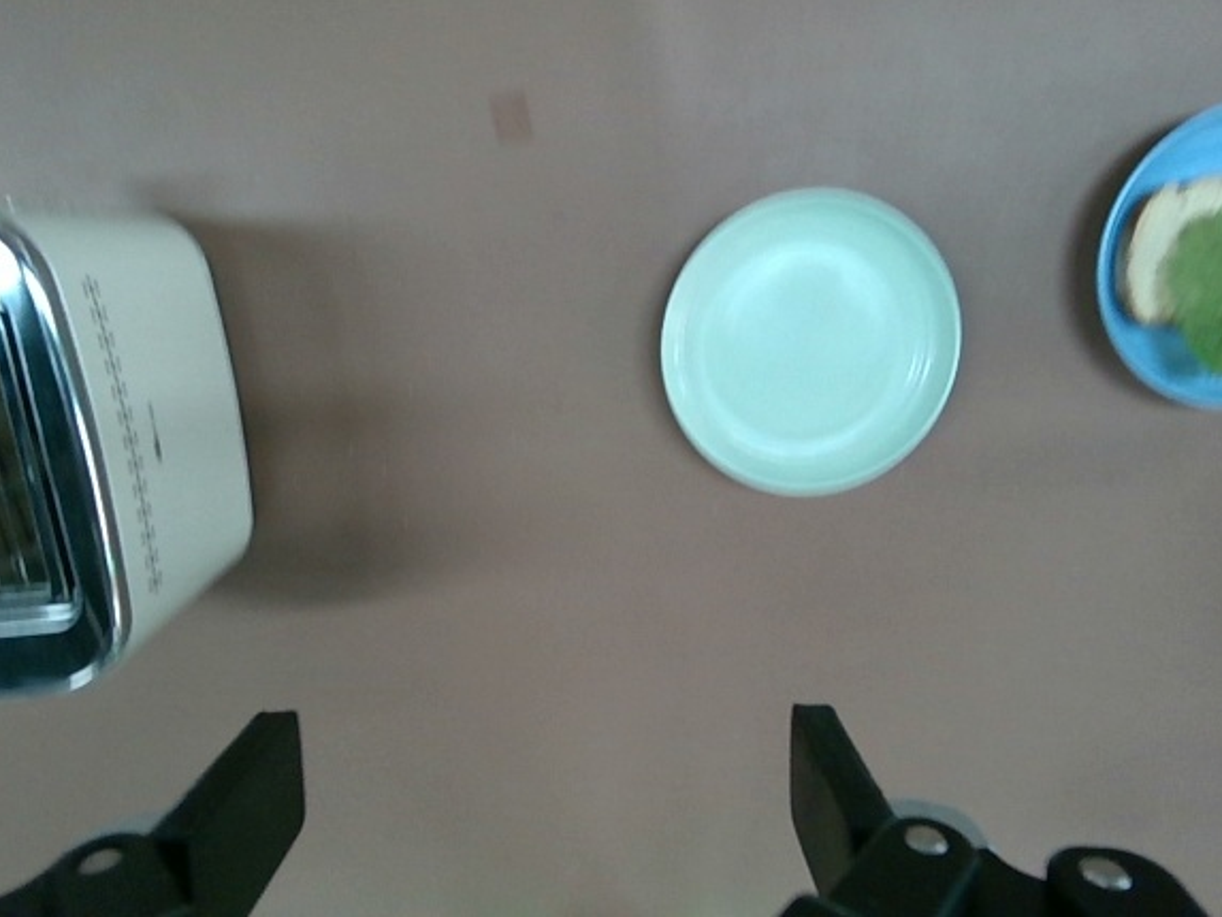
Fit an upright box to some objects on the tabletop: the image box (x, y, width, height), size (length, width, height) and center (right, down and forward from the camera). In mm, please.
mint green plate: [661, 188, 301, 307]; [200, 196, 17]; [134, -76, 560] mm

